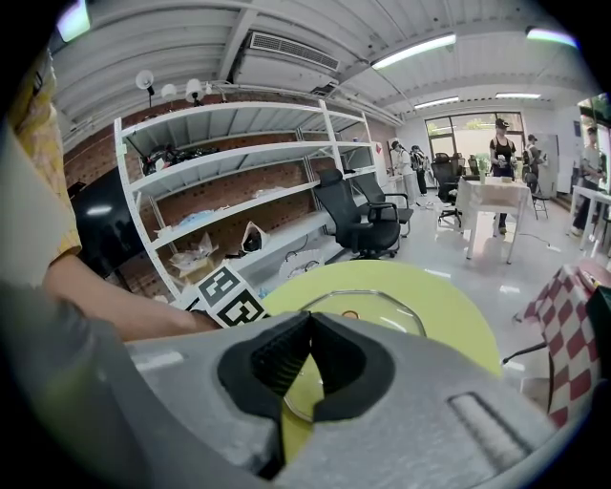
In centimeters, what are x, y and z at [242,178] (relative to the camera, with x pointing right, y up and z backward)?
(-82.5, 75.3, -161.5)

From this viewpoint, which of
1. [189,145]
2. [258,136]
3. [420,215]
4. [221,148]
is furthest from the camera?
[420,215]

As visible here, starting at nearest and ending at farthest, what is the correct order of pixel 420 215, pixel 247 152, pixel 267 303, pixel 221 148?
pixel 267 303, pixel 247 152, pixel 221 148, pixel 420 215

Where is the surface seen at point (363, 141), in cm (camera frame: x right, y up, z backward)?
(95.4, 171.5, -218.3)

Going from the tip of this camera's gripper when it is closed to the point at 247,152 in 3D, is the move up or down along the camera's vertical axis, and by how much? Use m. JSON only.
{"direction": "up", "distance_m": 0.753}

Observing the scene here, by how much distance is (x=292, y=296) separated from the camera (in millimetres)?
424

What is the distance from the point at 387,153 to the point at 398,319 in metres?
5.064

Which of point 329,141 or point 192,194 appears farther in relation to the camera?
point 329,141

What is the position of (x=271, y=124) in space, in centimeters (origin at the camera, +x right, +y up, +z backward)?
(-45.9, 140.8, -147.9)

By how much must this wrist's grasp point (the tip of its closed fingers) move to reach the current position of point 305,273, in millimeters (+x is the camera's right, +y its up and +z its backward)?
(-8, -73, -416)

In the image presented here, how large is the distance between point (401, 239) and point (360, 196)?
105.7cm

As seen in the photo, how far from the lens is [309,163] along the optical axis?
2.087m

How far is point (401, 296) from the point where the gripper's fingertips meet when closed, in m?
0.325

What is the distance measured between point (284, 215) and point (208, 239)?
45.74 inches

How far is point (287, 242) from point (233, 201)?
87.7 centimetres

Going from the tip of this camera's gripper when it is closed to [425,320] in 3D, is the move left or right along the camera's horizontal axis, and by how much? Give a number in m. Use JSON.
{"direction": "right", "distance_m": 0.250}

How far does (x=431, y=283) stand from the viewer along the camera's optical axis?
0.308 metres

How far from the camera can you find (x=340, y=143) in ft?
5.342

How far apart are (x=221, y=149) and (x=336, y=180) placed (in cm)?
138.6

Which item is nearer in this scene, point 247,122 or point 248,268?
point 247,122

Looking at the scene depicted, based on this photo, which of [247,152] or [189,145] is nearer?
[247,152]

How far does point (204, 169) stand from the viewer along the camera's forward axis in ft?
3.454

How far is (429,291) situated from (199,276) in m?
1.373

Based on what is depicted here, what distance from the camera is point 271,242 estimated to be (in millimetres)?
1383

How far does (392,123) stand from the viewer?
11.945 ft

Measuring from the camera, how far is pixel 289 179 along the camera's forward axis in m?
2.010

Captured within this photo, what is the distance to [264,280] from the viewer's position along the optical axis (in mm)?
1634
